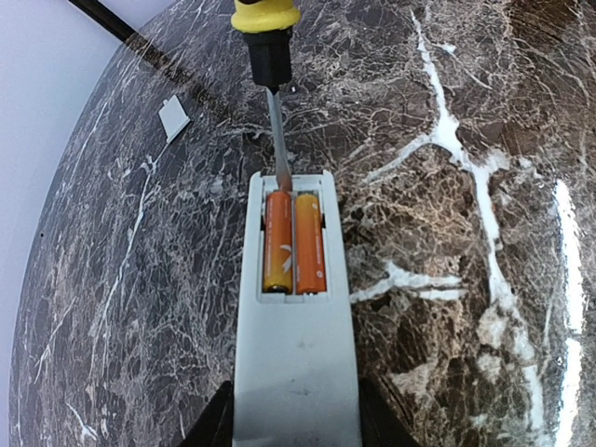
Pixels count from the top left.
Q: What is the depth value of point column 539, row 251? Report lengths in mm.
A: approximately 92 millimetres
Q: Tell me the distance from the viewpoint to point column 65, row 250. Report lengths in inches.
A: approximately 12.2 inches
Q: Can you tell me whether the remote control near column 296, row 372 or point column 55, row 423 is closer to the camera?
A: the remote control near column 296, row 372
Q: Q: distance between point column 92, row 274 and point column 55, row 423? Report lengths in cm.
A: approximately 17.6 centimetres
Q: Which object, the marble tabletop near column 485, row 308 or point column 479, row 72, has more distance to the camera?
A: point column 479, row 72
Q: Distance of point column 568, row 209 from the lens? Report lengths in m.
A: approximately 0.089 metres
